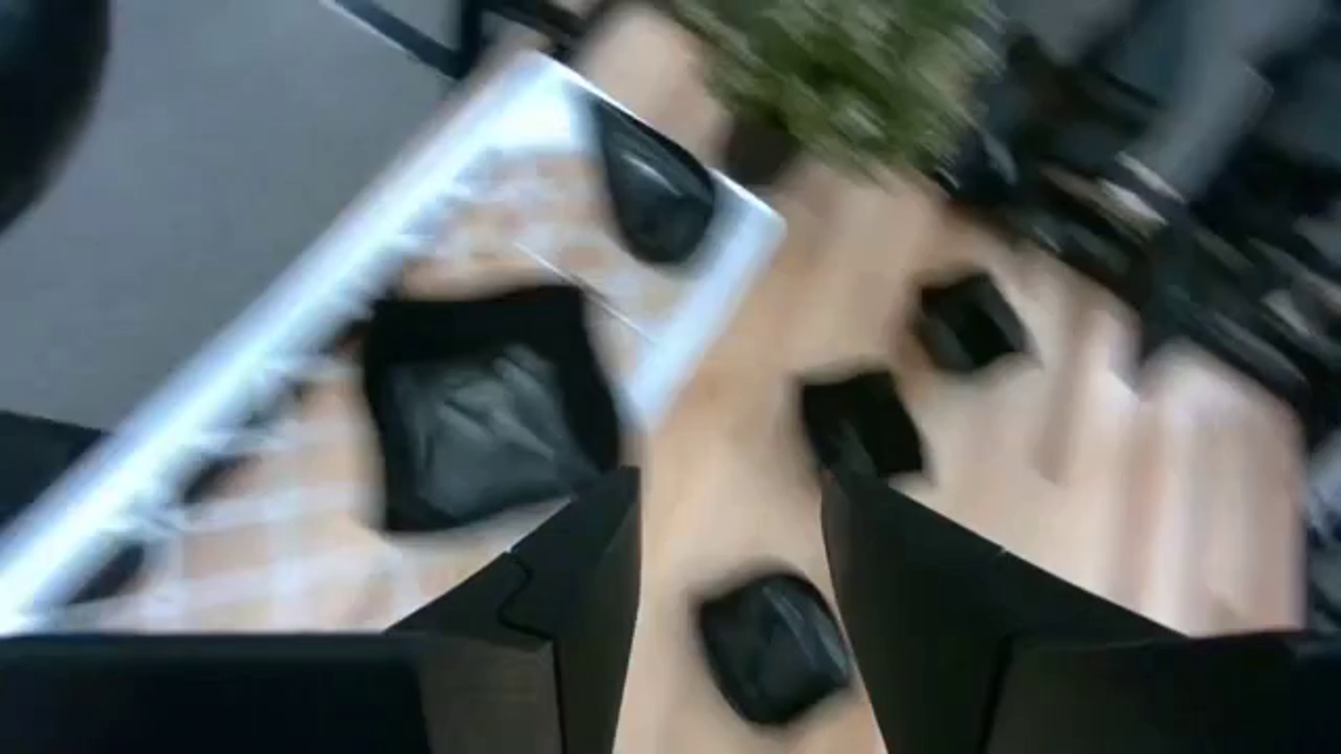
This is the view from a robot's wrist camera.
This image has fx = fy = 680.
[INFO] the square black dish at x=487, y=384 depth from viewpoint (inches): 9.6
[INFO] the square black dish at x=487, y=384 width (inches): 3.3
